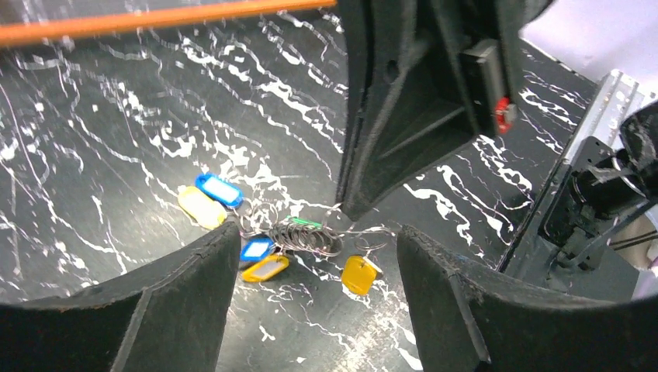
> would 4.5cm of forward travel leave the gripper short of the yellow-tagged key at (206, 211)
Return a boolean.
true
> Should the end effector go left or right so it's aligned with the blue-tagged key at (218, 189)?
left
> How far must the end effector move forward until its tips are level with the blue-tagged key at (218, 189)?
approximately 121mm
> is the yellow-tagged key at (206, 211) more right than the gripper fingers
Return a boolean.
false
